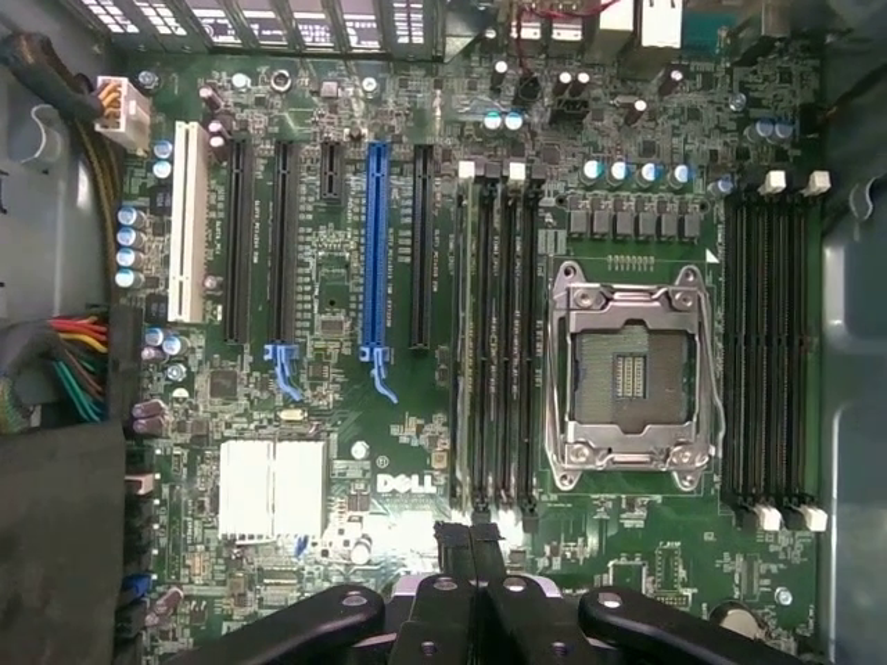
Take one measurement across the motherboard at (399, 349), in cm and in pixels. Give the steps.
Actual size ≈ 30.5 cm
Opposite edges: (141, 354), (815, 342)
Size in pixels = √((815 - 141)² + (354 - 342)²) = 674 px
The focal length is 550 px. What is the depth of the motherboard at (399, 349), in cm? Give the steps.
Depth = focal length · actual size / size in pixels = 550 · 30.5 / 674 = 24.9 cm
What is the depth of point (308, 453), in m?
0.240
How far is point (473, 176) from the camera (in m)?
0.232
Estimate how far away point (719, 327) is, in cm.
25.4
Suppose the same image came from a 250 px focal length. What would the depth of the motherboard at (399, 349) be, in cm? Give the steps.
Depth = focal length · actual size / size in pixels = 250 · 30.5 / 674 = 11.3 cm
